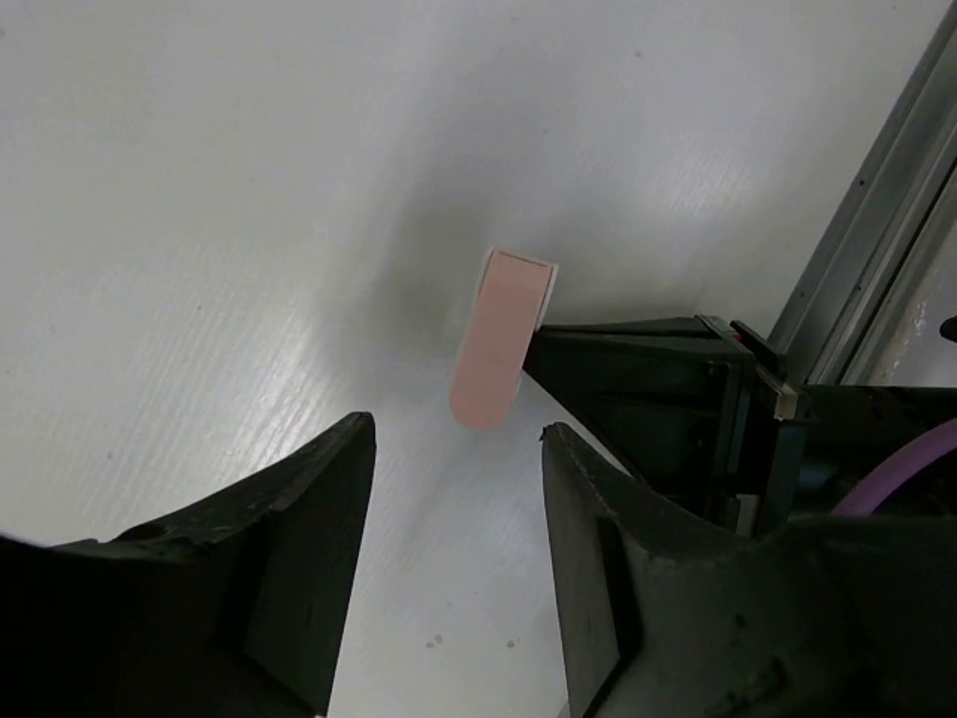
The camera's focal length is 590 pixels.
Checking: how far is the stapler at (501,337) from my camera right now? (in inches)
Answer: About 8.0 inches
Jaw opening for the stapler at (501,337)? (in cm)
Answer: About 2.2 centimeters
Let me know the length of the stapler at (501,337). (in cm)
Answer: About 6.2 centimeters
